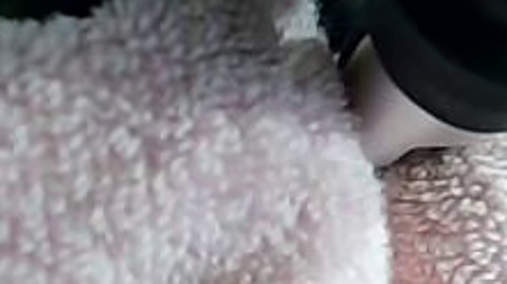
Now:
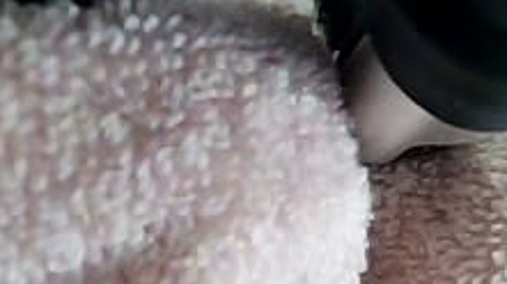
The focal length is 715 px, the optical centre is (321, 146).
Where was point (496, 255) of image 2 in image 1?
moved
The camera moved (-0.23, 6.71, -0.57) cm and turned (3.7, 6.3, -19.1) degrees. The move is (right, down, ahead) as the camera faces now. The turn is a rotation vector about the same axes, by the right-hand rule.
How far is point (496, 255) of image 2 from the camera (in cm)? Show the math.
In image 1: it moved, so can't triangulate
Depth by eye ≈ 8.7 cm
